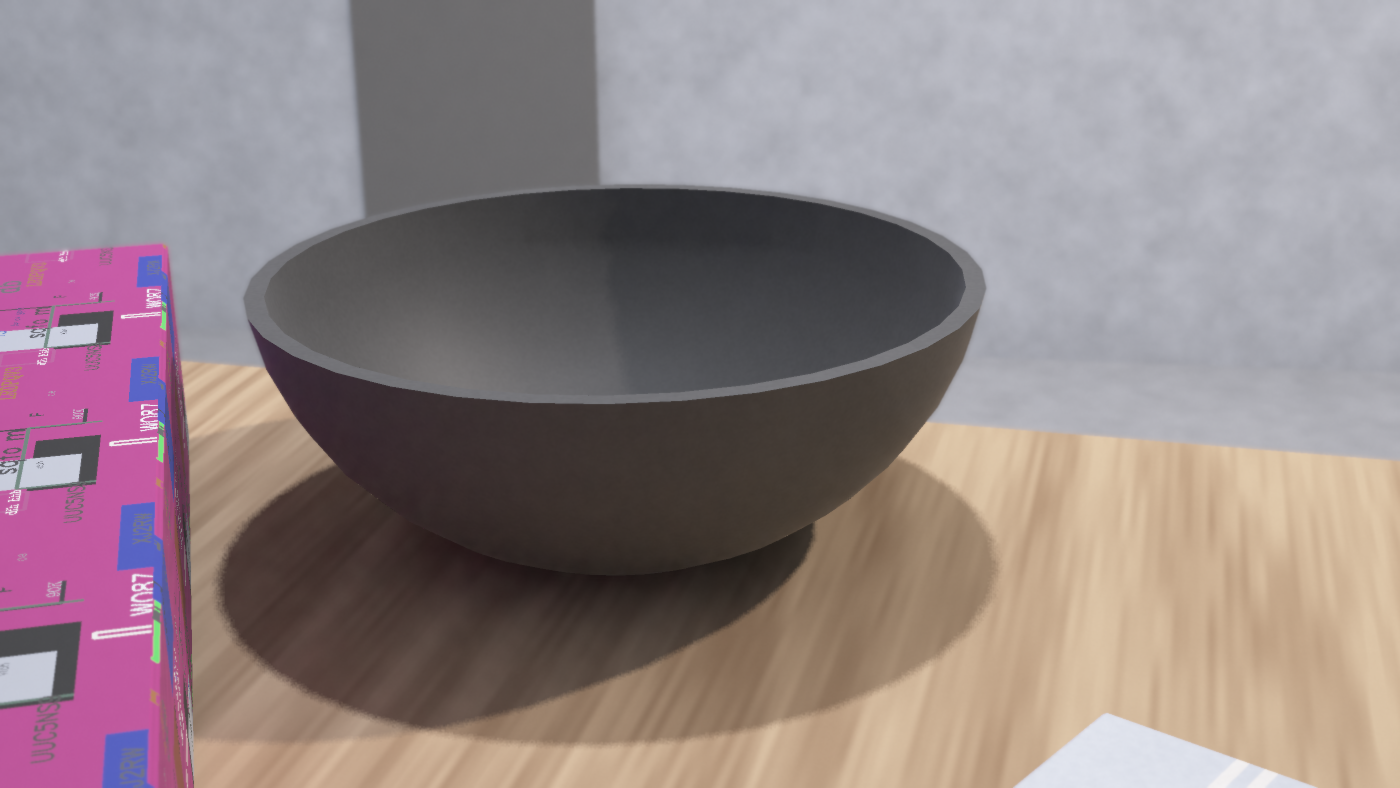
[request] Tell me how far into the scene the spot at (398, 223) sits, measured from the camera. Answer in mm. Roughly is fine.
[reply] 317 millimetres
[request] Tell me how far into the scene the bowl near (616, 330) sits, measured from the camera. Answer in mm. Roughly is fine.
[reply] 331 millimetres
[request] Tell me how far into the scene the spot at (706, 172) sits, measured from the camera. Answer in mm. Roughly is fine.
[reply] 2639 millimetres
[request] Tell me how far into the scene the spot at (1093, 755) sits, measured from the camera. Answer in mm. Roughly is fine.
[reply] 163 millimetres
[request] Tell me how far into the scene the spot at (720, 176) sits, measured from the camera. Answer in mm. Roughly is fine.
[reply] 2638 millimetres
